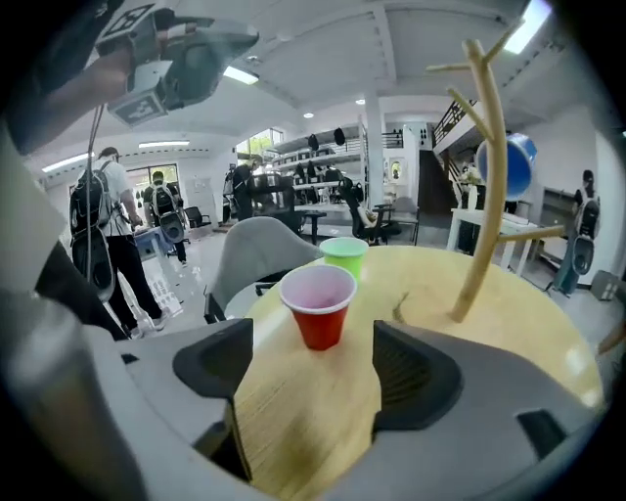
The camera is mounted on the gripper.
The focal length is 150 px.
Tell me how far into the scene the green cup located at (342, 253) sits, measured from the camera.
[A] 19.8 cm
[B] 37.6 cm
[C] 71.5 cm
A

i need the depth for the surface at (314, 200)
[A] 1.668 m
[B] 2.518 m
B

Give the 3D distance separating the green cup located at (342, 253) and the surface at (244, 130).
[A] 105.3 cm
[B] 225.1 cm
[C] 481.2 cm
C

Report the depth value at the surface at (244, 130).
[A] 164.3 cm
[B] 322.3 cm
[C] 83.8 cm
B

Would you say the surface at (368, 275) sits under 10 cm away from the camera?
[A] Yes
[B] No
B

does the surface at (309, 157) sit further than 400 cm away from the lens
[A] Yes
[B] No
B

